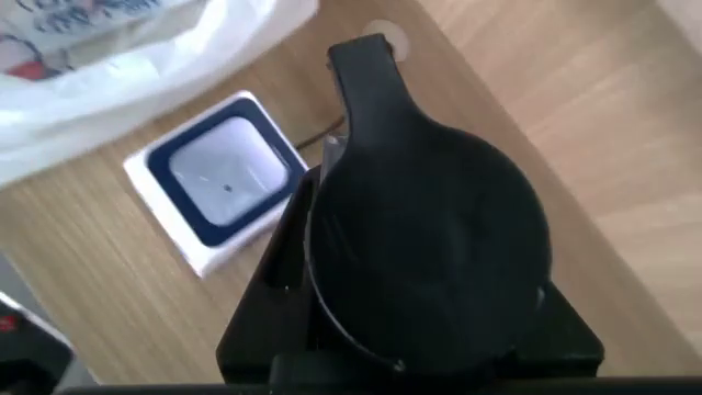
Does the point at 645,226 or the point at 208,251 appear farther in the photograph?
the point at 645,226

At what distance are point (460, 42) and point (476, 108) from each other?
0.260ft

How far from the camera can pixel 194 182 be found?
0.788 feet

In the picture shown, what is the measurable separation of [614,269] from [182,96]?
0.483 m

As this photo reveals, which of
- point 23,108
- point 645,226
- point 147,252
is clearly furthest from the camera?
point 645,226

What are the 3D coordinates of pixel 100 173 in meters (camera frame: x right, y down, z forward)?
(-0.197, -0.019, 0.284)

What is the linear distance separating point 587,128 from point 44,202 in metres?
0.483

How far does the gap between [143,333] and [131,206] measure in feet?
0.319

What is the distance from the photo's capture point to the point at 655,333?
1.314 ft

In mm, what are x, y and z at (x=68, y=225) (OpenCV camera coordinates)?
(-211, 21, 269)

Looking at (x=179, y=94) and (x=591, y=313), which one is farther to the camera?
(x=591, y=313)

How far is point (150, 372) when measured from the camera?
10.38 inches

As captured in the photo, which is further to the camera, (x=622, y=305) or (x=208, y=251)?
(x=622, y=305)

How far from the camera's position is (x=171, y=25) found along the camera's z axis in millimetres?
318

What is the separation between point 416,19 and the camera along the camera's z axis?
41.8cm

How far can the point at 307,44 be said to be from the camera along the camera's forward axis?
14.67 inches

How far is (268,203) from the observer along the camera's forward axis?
0.248 metres

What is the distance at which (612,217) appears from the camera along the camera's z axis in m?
0.396

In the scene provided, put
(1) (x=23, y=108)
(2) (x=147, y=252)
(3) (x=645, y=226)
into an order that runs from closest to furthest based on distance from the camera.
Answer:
(1) (x=23, y=108) < (2) (x=147, y=252) < (3) (x=645, y=226)

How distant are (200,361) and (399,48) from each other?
0.363 meters

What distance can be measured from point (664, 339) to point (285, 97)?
1.625ft

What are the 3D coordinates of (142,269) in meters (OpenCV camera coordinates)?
(-0.158, 0.056, 0.275)

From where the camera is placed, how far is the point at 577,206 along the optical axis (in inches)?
16.36
